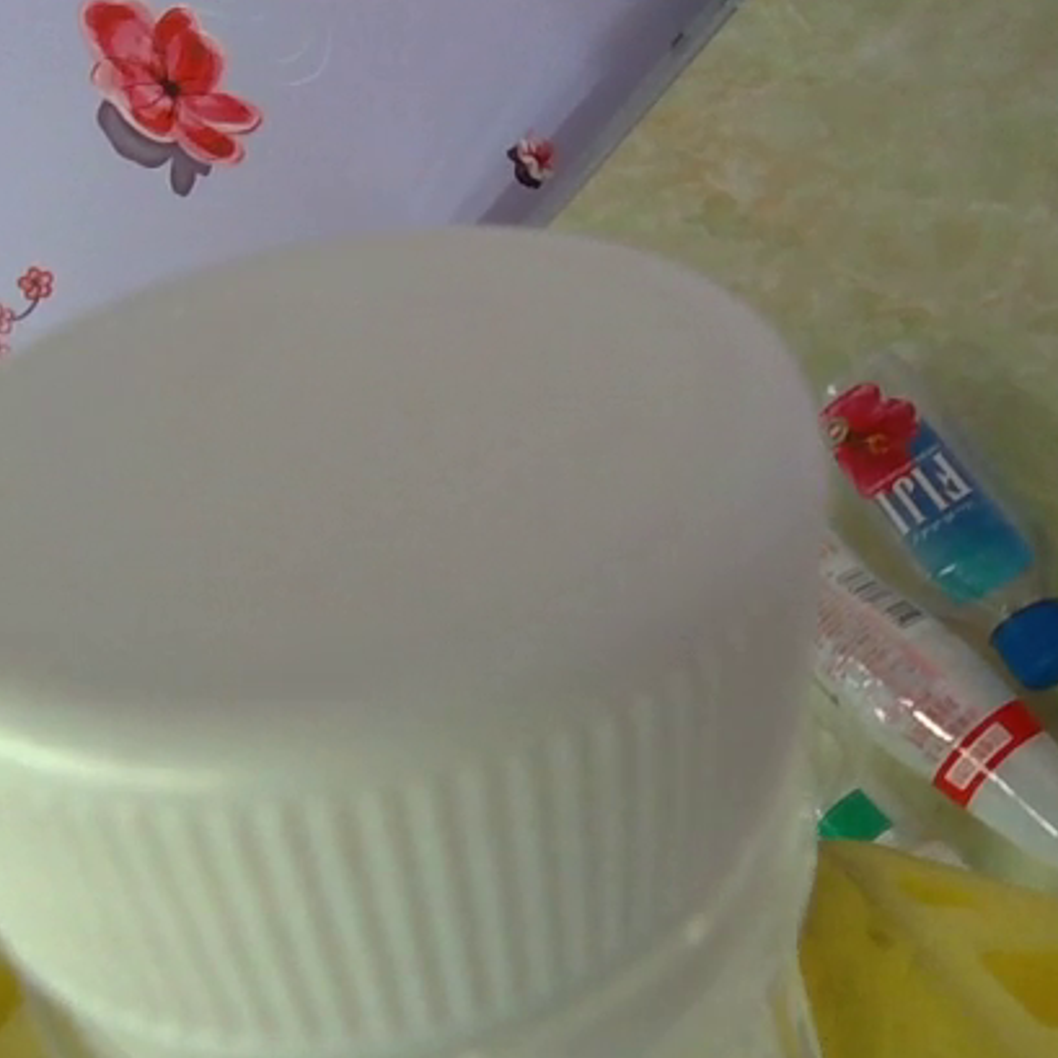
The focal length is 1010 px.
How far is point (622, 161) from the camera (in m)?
0.683
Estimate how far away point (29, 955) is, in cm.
6.1
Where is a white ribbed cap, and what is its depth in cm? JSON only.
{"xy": [327, 622], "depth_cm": 5.6}
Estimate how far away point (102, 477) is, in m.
0.064
